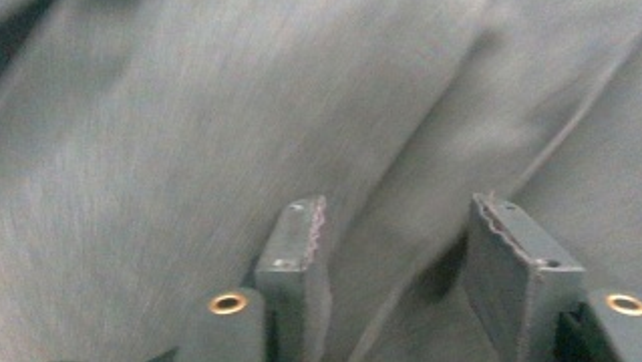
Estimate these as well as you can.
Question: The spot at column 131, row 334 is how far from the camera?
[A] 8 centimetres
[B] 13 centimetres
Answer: [B] 13 centimetres

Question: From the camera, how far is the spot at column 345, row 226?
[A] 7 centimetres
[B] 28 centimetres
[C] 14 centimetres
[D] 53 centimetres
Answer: [C] 14 centimetres

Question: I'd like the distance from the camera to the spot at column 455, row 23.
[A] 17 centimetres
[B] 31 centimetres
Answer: [A] 17 centimetres

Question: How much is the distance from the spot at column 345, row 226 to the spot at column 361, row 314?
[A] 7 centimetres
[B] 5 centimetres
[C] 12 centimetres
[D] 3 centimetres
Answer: [D] 3 centimetres

